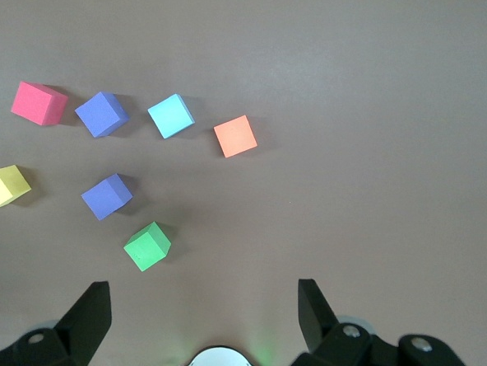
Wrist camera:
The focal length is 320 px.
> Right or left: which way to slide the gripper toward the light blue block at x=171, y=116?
left
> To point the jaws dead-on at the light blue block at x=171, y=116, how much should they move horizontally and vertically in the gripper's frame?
8.2 cm left, 10.6 cm up
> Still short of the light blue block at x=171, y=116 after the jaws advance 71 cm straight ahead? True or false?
false
